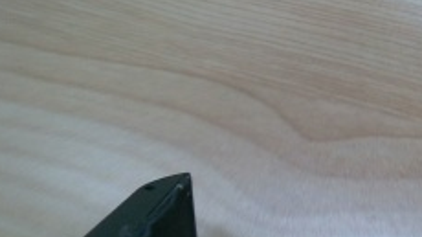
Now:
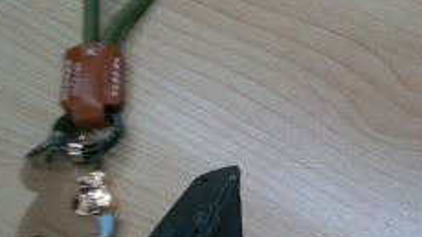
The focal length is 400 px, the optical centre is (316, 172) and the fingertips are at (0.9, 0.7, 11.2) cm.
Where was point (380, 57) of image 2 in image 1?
[260, 99]
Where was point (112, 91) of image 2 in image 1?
out of view
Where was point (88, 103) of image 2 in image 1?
out of view
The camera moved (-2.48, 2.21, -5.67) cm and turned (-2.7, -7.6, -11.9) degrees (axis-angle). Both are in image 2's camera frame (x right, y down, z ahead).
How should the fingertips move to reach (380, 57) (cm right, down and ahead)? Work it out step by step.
Same point in image 1: (260, 99)
Lens distortion: small
Without the rotation = (260, 99) rotated by (2.7, 7.6, 11.9) degrees = (331, 75)
Parallax in x = 331 - 380 = -49 px
Pixels from centre = 331 - 316 = 15 px
Depth = (focal length * move right - pixels from centre * move ahead) / parallax = (400 * (-2.48) - 15 * (-5.67)) / (-49) = (-992 - (-85.05)) / (-49) = -906.95 / (-49) = 18.5 cm
Right of the camera = (x - centre x) * depth / focal length = (380 - 316) * 18.5 / 400 = 3.0 cm
Down from the camera = (y - centre y) * depth / focal length = (57 - 172) * 18.5 / 400 = -5.3 cm
From the fingertips = (right, down, depth) - fingertips = (3.0, -5.3, 18.5) - (0.9, 0.7, 11.2) = (2.1, -6.0, 7.3) cm
Would closing now pinch that exact spot? no
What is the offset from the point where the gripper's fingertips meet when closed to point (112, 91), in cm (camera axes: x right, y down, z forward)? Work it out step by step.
Same point in image 1: out of view, so can't triangulate
Depth: about 17.5 cm
Right of the camera = (x - centre x) * depth / focal length = (112 - 316) * 17.5 / 400 = -8.9 cm
Down from the camera = (y - centre y) * depth / focal length = (91 - 172) * 17.5 / 400 = -3.5 cm
From the fingertips = (right, down, depth) - fingertips = (-8.9, -3.5, 17.5) - (0.9, 0.7, 11.2) = (-9.8, -4.2, 6.3) cm
Would closing now pinch that exact spot? no
